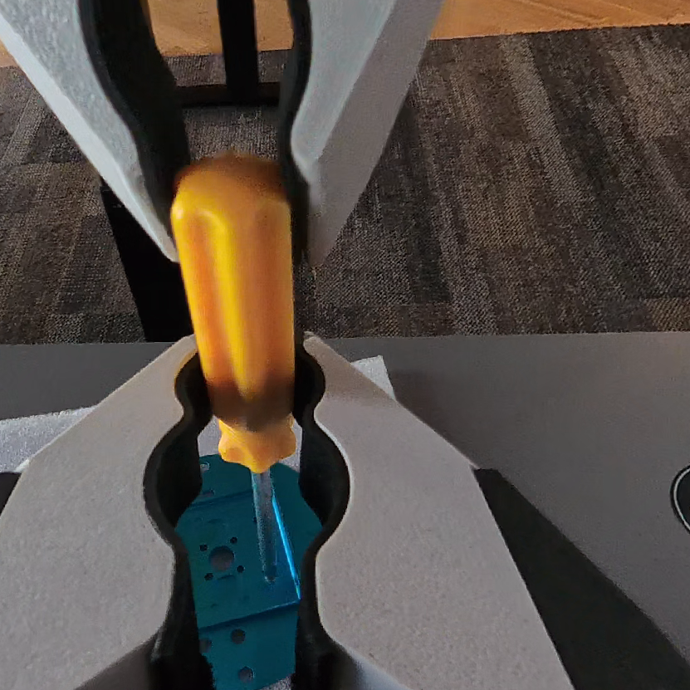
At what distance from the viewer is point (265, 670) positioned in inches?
7.18

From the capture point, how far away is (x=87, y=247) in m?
1.362

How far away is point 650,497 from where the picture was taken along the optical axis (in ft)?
0.755

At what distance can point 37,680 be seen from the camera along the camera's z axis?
0.061 meters

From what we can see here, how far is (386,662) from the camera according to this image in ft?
0.221

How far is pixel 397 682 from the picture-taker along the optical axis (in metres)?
0.065

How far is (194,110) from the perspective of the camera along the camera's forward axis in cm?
171.1

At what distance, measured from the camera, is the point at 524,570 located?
81 millimetres
